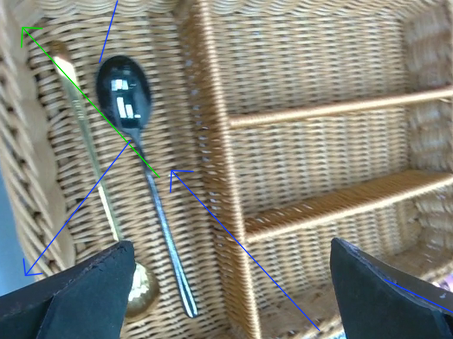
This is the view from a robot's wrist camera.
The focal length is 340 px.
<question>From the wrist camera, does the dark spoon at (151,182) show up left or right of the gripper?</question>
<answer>left</answer>
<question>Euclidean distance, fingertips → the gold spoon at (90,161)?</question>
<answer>14 cm</answer>
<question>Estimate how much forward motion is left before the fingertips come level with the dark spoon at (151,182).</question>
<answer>10 cm</answer>
